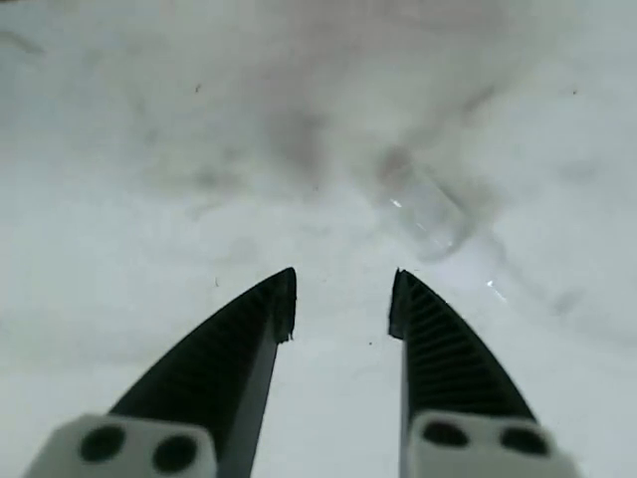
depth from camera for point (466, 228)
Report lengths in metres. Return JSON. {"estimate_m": 0.156}
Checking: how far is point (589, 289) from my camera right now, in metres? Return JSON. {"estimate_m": 0.166}
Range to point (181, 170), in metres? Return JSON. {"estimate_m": 0.146}
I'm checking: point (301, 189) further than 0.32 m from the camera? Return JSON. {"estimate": false}
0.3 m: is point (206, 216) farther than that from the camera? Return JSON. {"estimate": false}
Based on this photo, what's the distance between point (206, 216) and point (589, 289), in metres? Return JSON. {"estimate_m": 0.141}
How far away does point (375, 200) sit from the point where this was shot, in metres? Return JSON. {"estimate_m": 0.152}
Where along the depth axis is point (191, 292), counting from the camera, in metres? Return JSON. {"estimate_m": 0.164}
